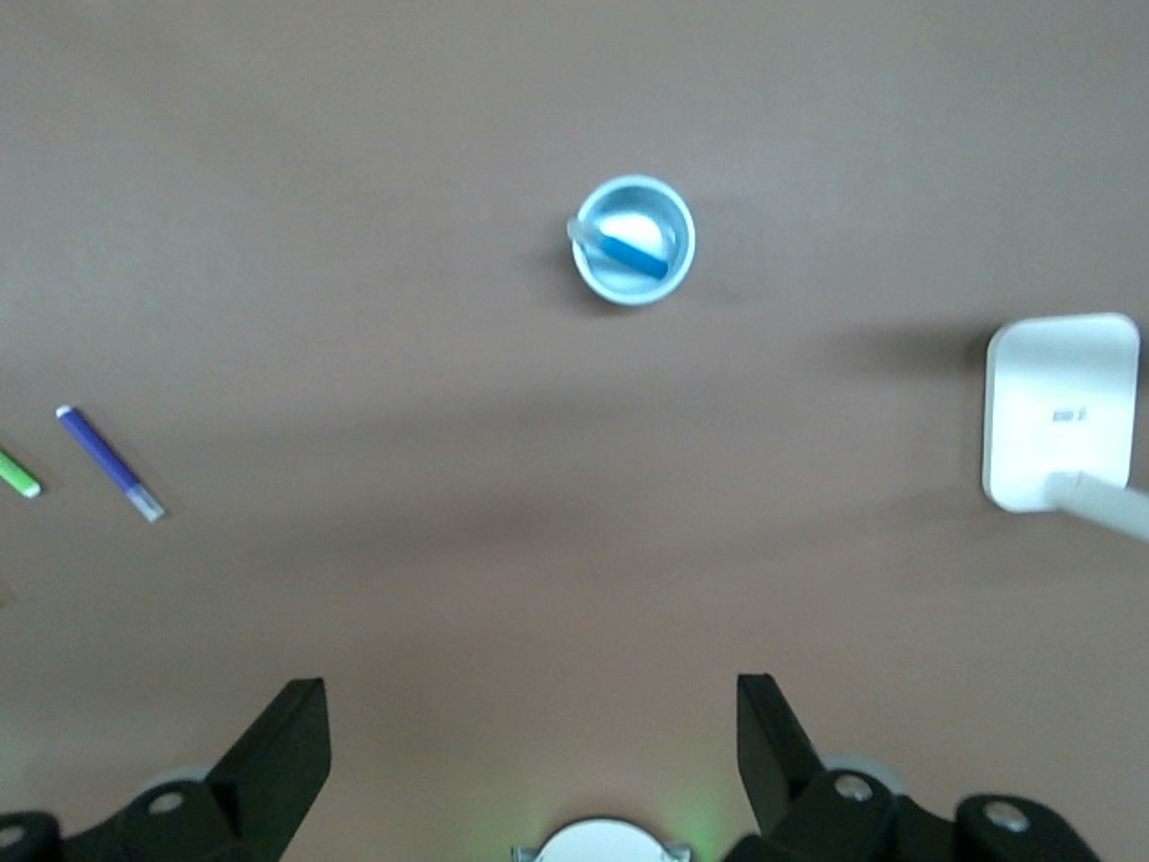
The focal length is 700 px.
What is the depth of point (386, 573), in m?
0.675
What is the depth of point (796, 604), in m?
0.663
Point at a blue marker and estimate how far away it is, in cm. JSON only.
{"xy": [69, 417], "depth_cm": 64.3}
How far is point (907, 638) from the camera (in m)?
0.665
